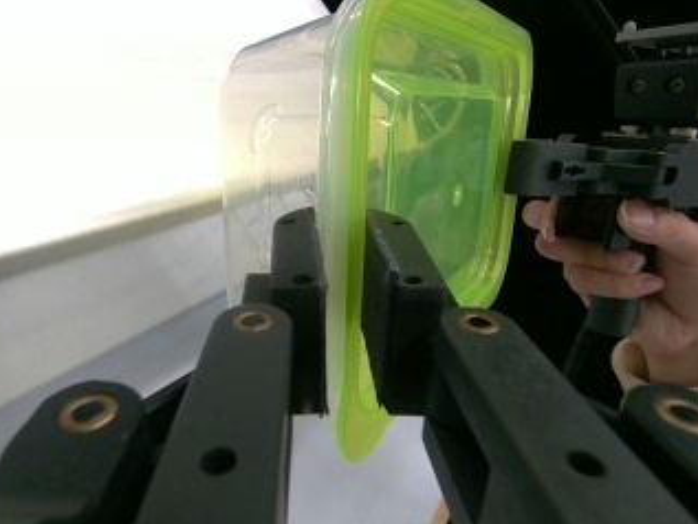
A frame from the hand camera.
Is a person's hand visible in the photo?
Yes, on the right
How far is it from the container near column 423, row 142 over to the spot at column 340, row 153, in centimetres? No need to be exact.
about 10 centimetres
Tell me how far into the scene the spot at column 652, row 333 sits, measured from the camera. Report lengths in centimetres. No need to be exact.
about 30 centimetres
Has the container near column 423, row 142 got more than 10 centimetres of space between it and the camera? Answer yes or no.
yes
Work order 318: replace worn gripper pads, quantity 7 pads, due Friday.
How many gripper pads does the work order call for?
7 pads
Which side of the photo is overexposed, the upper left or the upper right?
The upper left
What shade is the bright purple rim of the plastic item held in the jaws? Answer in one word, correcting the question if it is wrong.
Green
